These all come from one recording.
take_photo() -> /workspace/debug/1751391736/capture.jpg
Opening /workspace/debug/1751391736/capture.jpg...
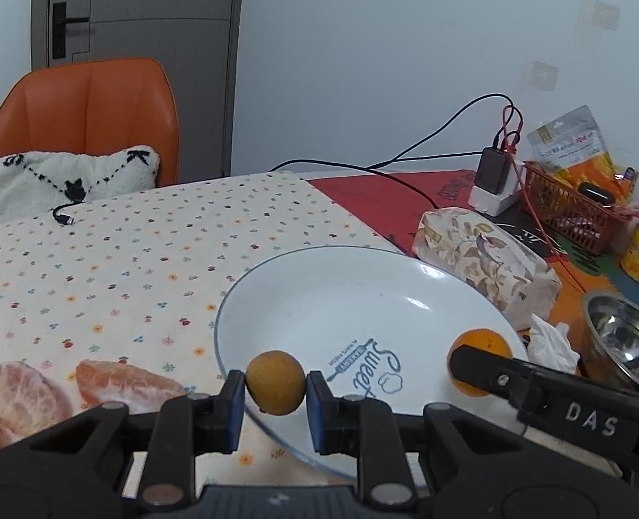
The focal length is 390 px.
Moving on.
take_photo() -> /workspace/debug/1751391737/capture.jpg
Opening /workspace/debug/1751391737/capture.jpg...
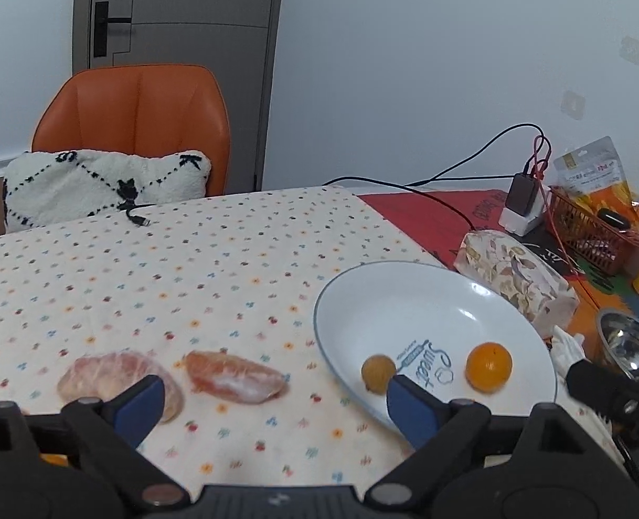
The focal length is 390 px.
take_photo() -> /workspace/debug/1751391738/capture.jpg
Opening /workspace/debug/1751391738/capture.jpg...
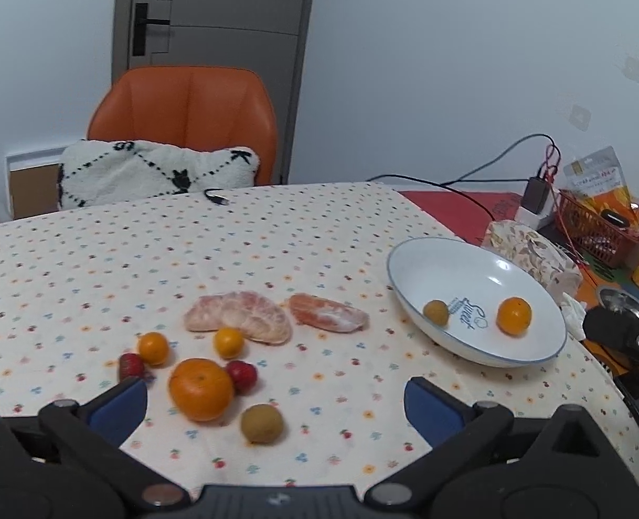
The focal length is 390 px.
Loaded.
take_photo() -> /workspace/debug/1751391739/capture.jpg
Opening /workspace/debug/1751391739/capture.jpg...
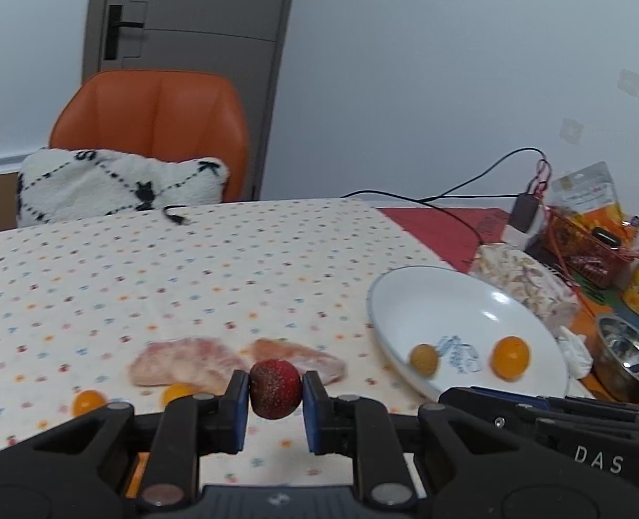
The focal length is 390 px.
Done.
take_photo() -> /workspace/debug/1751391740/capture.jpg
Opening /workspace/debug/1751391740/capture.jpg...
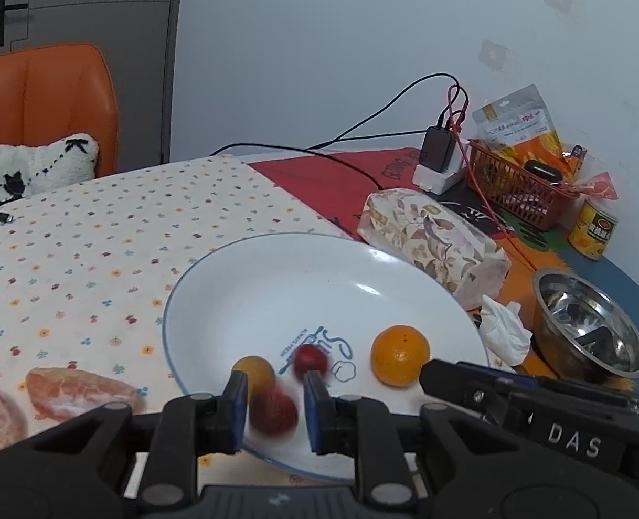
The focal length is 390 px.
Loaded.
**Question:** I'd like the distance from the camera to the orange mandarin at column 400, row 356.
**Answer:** 9.1 inches

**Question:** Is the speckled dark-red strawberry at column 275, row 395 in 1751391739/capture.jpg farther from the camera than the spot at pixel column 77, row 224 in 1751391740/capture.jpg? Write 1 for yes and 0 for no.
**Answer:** 0

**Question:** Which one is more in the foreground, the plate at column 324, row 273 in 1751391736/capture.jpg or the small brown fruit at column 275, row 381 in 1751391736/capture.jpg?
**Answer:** the small brown fruit

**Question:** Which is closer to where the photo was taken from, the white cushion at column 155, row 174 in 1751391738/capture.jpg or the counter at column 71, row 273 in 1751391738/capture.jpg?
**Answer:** the counter

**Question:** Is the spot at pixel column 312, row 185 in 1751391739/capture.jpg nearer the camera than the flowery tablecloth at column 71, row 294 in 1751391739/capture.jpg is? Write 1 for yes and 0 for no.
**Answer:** 0

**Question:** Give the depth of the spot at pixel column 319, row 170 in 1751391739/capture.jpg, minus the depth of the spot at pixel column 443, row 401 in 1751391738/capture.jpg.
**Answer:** 56.8 inches

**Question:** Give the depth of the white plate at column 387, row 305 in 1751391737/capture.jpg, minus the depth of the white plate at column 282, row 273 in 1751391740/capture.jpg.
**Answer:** 2.0 inches

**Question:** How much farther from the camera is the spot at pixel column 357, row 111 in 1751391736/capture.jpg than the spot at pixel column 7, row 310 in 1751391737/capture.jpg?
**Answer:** 32.3 inches

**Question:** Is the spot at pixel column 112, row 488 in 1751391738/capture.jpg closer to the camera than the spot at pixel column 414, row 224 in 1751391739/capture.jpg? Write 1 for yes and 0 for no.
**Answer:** 1

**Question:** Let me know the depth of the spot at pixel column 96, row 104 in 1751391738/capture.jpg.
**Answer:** 53.1 inches

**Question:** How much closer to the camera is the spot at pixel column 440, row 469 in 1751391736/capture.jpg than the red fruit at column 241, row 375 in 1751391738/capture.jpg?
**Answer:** 7.1 inches

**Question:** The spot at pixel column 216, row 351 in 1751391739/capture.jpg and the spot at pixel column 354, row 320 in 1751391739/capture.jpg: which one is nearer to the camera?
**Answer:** the spot at pixel column 216, row 351 in 1751391739/capture.jpg

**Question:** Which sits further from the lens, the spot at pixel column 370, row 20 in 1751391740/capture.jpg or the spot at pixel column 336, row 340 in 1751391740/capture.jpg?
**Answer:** the spot at pixel column 370, row 20 in 1751391740/capture.jpg

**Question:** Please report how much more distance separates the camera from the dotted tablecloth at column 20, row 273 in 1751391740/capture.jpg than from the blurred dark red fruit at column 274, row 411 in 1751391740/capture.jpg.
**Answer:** 4.4 inches

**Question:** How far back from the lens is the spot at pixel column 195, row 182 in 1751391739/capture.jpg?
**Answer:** 30.6 inches

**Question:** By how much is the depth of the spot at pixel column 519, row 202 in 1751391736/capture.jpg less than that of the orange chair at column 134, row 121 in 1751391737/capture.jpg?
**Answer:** 6.1 inches

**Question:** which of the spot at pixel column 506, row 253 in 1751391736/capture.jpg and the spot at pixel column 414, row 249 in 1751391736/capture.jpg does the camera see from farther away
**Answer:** the spot at pixel column 414, row 249 in 1751391736/capture.jpg

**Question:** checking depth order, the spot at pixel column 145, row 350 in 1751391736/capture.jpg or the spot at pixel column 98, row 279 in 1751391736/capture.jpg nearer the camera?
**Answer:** the spot at pixel column 145, row 350 in 1751391736/capture.jpg

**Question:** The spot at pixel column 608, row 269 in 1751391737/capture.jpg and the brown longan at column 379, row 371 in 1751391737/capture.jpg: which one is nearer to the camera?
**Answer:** the brown longan at column 379, row 371 in 1751391737/capture.jpg

